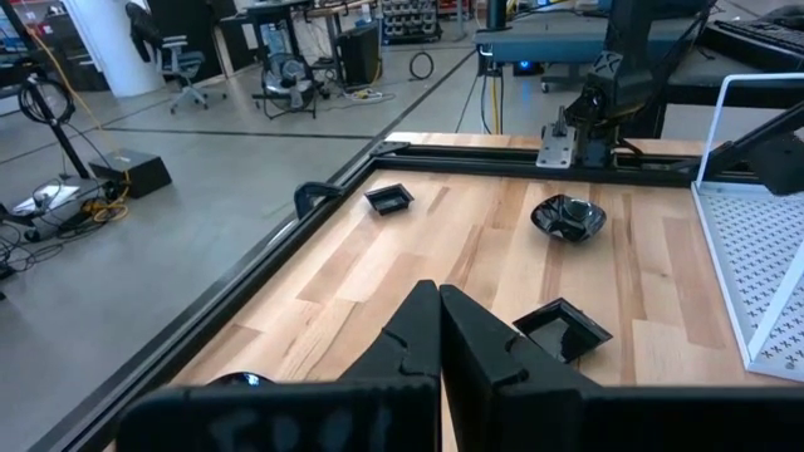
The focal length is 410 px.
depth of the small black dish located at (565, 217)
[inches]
20 in

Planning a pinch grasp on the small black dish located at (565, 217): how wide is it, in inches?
3 in

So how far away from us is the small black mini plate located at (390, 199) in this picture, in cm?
62 cm

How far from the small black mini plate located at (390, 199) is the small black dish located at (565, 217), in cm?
25 cm

